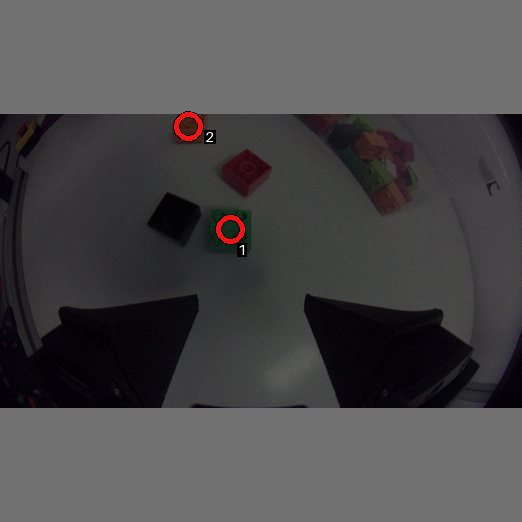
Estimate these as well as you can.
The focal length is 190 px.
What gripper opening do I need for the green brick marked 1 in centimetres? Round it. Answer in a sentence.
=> The green brick marked 1 has a width of 3 centimetres.
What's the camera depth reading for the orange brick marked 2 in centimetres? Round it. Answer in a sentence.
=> The range from the camera to the orange brick marked 2 is 15 centimetres.
